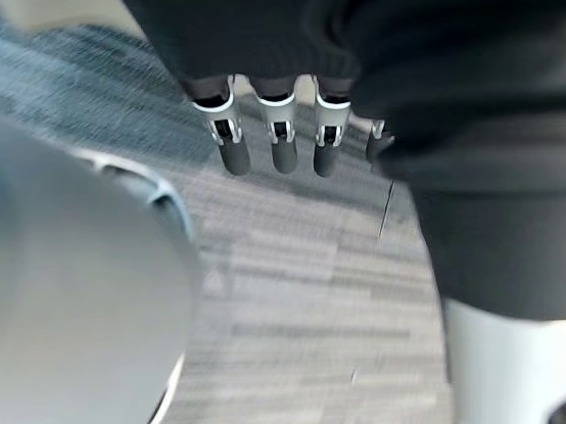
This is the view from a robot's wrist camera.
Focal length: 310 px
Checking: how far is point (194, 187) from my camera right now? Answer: It's roughly 54.7 centimetres from the lens.
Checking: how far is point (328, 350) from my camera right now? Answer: It's roughly 67.7 centimetres from the lens.
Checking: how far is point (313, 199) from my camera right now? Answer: It's roughly 64.1 centimetres from the lens.
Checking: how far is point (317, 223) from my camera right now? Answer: It's roughly 64.6 centimetres from the lens.
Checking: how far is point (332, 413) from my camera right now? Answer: It's roughly 69.4 centimetres from the lens.
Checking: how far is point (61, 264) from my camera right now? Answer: It's roughly 13.5 centimetres from the lens.
